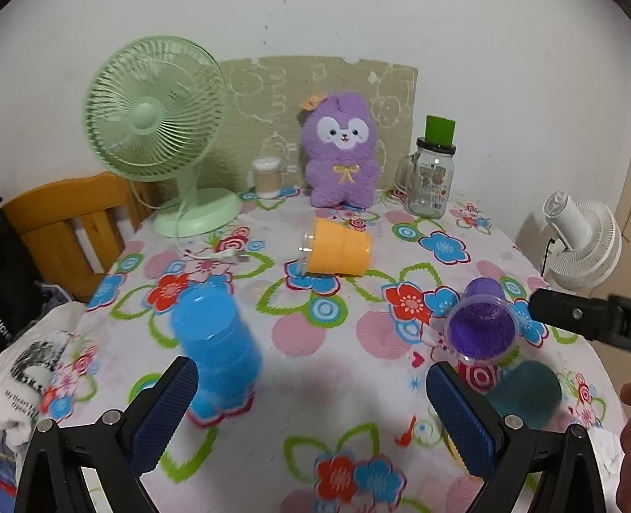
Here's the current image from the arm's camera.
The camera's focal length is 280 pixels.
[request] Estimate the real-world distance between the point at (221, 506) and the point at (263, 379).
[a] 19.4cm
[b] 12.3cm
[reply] [b]
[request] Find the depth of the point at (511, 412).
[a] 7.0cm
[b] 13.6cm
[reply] [b]
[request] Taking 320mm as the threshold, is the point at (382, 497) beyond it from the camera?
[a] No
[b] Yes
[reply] [a]
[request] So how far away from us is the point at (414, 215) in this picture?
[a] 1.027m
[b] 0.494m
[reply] [b]
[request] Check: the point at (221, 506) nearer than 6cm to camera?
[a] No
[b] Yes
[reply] [a]
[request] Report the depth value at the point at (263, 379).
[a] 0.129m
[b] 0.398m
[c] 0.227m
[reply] [c]
